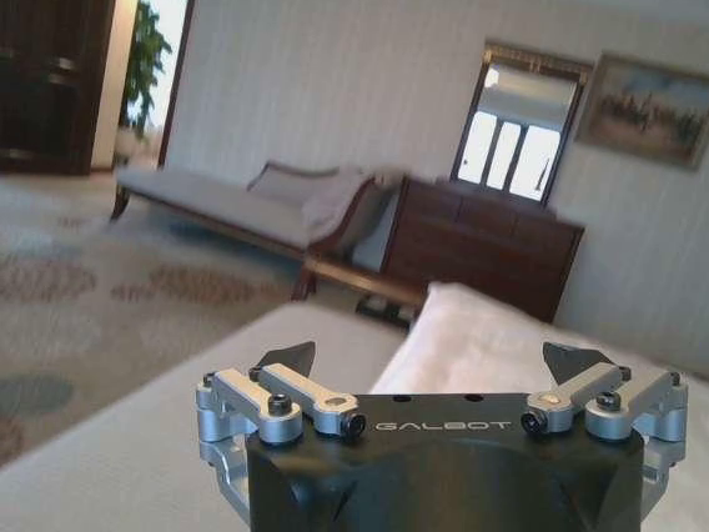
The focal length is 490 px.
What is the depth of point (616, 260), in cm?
338.6
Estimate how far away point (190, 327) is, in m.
2.243
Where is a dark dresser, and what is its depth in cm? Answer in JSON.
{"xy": [506, 247], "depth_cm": 308.6}
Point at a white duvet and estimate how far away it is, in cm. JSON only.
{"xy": [469, 344], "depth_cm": 123.9}
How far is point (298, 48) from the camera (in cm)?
370.9
